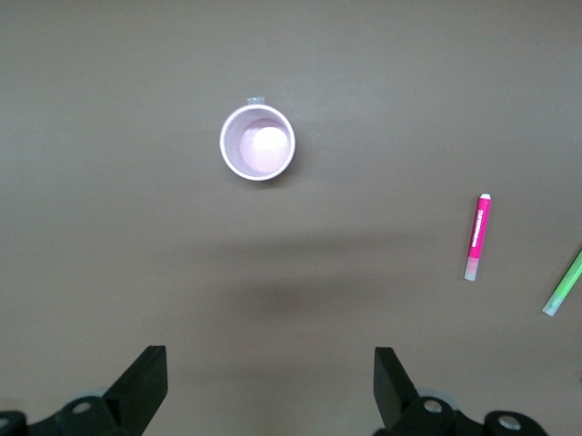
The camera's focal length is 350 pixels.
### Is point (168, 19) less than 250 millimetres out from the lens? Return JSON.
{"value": false}

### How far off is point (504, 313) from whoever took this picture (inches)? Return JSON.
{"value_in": 21.6}

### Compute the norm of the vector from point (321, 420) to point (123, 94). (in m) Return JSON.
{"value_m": 0.598}

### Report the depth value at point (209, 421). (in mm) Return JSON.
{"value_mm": 591}

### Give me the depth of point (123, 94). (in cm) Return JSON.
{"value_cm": 50.1}

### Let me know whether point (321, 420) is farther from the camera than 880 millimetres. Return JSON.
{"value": false}

